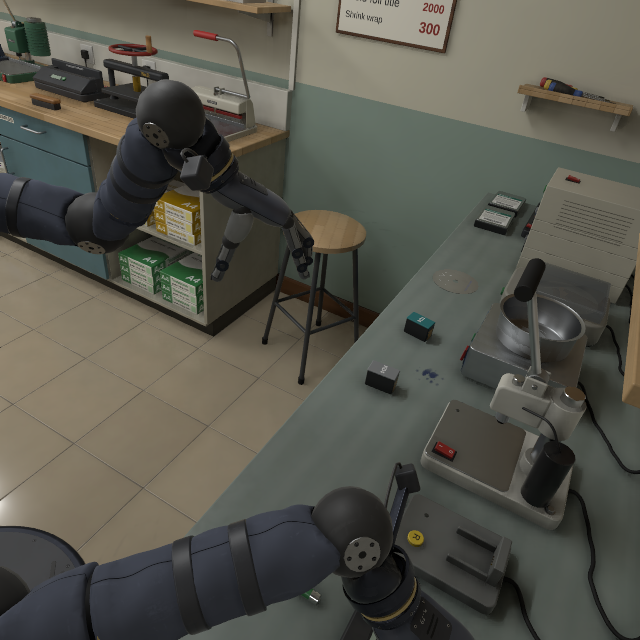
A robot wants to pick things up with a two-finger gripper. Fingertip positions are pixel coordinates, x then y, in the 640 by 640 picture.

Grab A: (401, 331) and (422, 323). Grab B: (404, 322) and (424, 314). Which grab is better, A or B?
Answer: A

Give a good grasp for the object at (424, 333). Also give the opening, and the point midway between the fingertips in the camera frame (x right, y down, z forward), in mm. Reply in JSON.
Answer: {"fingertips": [[401, 324], [435, 338]], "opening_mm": 81, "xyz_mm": [214, 25, 1120]}

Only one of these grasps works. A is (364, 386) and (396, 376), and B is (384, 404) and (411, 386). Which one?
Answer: A

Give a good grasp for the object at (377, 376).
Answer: [[363, 374], [399, 387]]

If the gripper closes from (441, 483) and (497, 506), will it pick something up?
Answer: No

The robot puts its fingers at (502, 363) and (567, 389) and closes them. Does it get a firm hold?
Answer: No

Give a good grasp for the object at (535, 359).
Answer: [[513, 307], [579, 332]]

